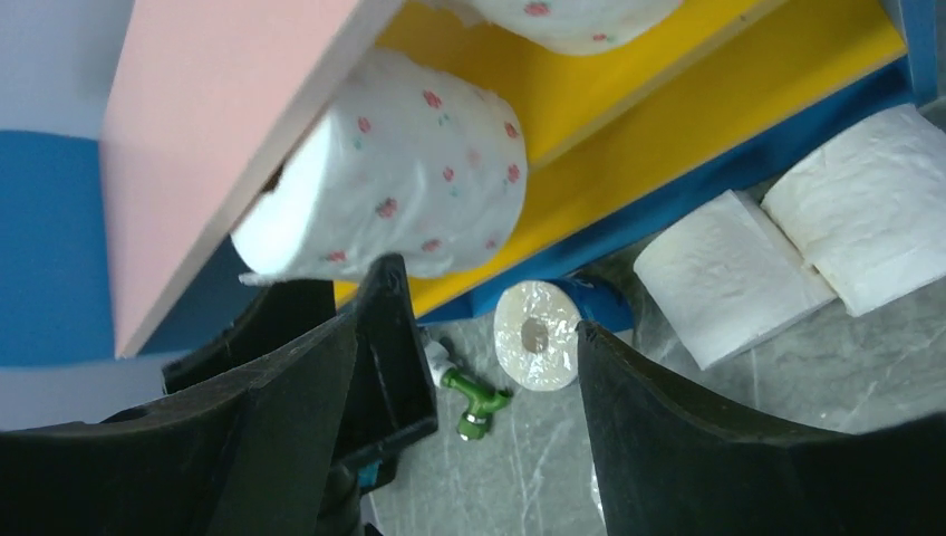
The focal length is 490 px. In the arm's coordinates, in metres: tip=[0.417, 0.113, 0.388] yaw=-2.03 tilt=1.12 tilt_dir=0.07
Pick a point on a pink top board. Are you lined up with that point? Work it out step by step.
Pink top board: at (234, 66)
Going straight down, the gripper lands at: (755, 297)
Gap right in the picture ≈ -0.095 m
Gap up in the picture ≈ 0.099 m
Picture right, in the arm's axes = (cos(yaw), sin(yaw)) = (cos(-2.03), sin(-2.03)) = (-0.443, -0.896)
Picture up, in the arm's axes = (-sin(yaw), cos(yaw)) = (0.896, -0.443)
Move = gap right * picture right + gap up * picture up = -0.095 * (-0.443, -0.896) + 0.099 * (0.896, -0.443) = (0.131, 0.041) m
New position = tip + move = (0.417, 0.113) + (0.131, 0.041) = (0.548, 0.154) m
Distance to move = sqrt(0.131^2 + 0.041^2) = 0.137 m
Lined up (within 0.02 m)? 0.137 >= 0.02, so no
